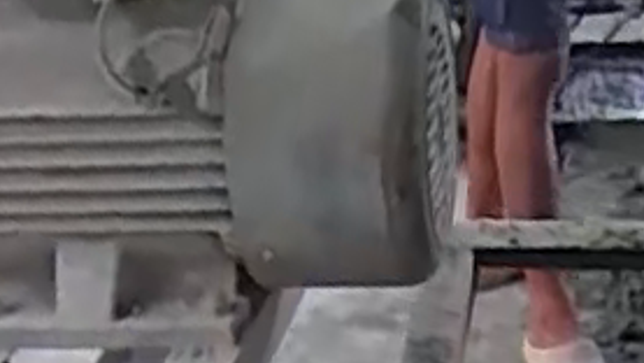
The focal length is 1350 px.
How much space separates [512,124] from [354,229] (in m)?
1.331

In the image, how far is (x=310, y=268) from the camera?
41.54 inches

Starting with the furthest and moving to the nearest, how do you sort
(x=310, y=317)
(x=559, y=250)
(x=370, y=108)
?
(x=310, y=317) → (x=559, y=250) → (x=370, y=108)

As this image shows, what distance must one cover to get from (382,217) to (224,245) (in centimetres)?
12.1

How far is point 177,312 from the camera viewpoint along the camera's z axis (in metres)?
1.020

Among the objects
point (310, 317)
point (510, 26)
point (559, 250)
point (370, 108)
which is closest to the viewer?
point (370, 108)

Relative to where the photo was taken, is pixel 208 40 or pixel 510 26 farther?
pixel 510 26

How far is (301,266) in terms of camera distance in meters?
1.054

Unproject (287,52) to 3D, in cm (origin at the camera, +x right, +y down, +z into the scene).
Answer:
(-2.5, -9.2, 95.6)

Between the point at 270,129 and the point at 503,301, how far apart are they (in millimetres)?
1702

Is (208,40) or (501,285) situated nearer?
(208,40)

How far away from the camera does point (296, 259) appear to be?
1.055 meters

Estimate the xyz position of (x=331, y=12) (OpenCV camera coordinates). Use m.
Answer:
(0.007, -0.122, 0.970)

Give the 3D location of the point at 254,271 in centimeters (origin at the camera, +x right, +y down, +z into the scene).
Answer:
(-5.1, 6.8, 102.9)

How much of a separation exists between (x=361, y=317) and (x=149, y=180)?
1.606 m

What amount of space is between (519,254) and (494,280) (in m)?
1.058

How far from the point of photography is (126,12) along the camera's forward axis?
3.330 feet

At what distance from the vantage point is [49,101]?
39.33 inches

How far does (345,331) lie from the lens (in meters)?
2.600

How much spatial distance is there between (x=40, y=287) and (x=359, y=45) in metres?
0.313

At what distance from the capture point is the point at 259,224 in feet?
3.424

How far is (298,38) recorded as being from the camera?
37.92 inches

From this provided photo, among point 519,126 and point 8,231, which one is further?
point 519,126
